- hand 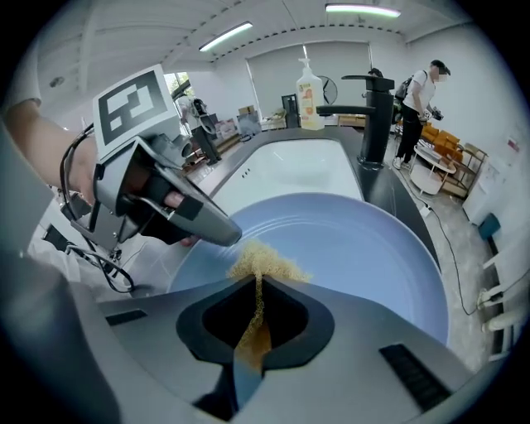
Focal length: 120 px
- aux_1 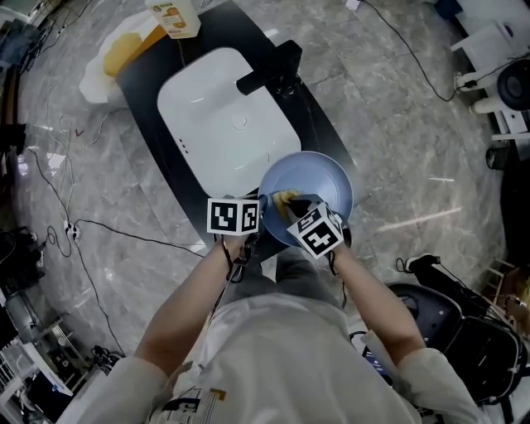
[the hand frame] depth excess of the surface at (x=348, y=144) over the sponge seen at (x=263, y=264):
7.8 inches.
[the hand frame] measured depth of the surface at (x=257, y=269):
4.4 inches.
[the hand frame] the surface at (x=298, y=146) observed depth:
17.1 inches.
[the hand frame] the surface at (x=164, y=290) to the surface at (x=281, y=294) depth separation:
2.1 inches.
